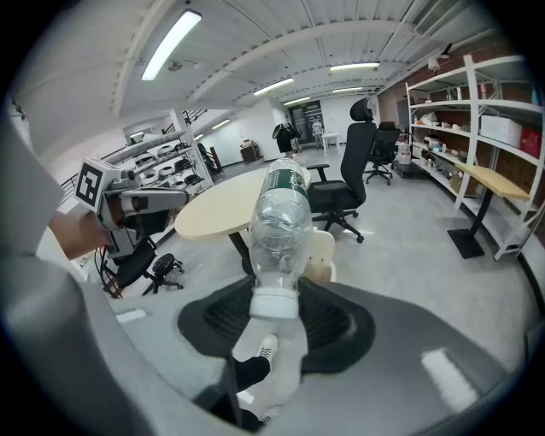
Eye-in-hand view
Operator: Length of the straight line joining the point at column 186, row 280 and the bin at column 324, row 254? (Unit: feet) Just the number.
Robot: 4.6
Operator: Which is farther away in this picture, the point at column 370, row 279 or the bin at column 324, row 254?
Robot: point at column 370, row 279
Operator: State how much farther from the camera the point at column 235, row 99 is than the point at column 191, row 109. (Unit: feet) Just the number.
Robot: 2.9
Operator: I need to know which of the point at column 186, row 280 and the point at column 222, row 109 is farther from the camera.
Robot: point at column 222, row 109
